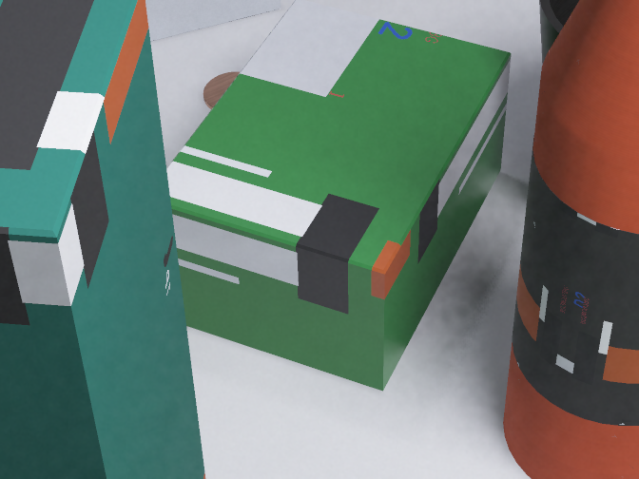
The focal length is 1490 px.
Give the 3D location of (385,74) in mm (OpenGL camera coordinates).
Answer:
(22, 55, -501)

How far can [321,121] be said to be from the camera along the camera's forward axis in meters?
0.485

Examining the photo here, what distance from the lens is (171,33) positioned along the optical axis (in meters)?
0.607

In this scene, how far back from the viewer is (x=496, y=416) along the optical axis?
1.536 ft

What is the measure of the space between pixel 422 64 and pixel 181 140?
108 millimetres

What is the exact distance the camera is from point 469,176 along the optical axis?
50.3 cm

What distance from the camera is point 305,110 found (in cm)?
48.8

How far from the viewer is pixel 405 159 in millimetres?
471

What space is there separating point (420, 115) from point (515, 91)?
105 millimetres

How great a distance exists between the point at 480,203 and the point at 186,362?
192mm

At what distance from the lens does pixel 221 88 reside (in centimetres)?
58.1

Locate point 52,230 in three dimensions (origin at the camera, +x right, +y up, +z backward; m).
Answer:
(-0.043, 0.001, -0.244)

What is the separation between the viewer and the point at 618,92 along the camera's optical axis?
34.3cm

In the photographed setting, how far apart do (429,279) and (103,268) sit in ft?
0.749

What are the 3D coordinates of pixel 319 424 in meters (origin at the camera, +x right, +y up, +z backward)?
(0.000, -0.058, -0.468)

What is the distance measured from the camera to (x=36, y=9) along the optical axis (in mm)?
286
